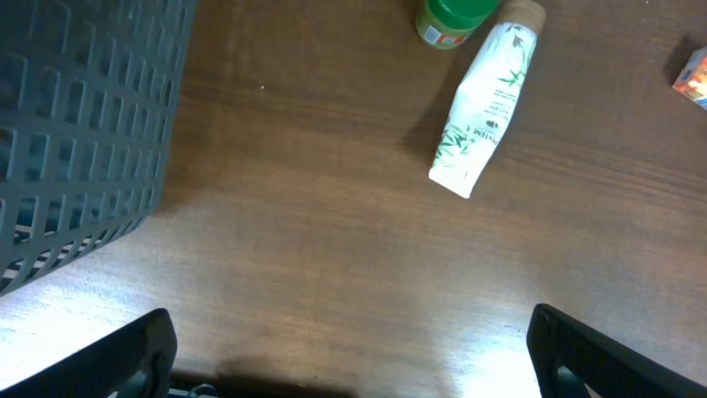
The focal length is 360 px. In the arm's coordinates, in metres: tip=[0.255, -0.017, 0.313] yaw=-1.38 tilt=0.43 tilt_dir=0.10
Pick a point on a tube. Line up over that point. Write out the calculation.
Tube: pixel (487, 95)
Spot straight below the gripper: (342, 221)
Gap right in the image ≈ 0.157 m
Gap up in the image ≈ 0.142 m
Image right, in the arm's axes = (cos(yaw), sin(yaw)) = (cos(-1.38), sin(-1.38)) = (0.190, -0.982)
Image up, in the arm's axes = (-sin(yaw), cos(yaw)) = (0.982, 0.190)
Move = gap right × image right + gap up × image up = 0.157 × (0.190, -0.982) + 0.142 × (0.982, 0.190) = (0.169, -0.127) m
New position = tip + move = (0.255, -0.017) + (0.169, -0.127) = (0.424, -0.144) m
Distance to move = √(0.169² + (-0.127)²) = 0.211 m
Lined up already (within 0.02 m)? 0.211 ≥ 0.02, so no
